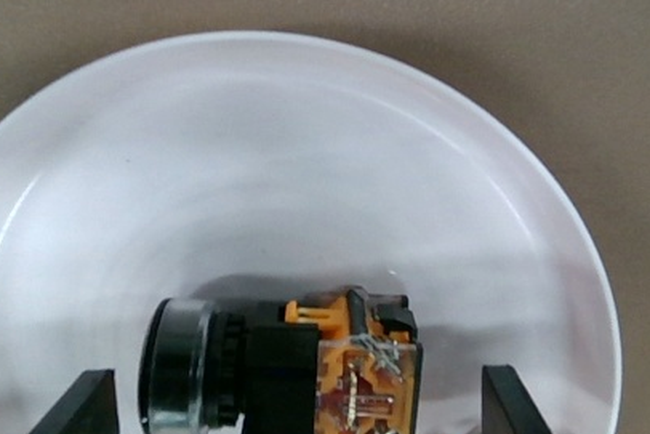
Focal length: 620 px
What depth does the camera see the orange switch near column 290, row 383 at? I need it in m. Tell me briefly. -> It's 0.15 meters away.
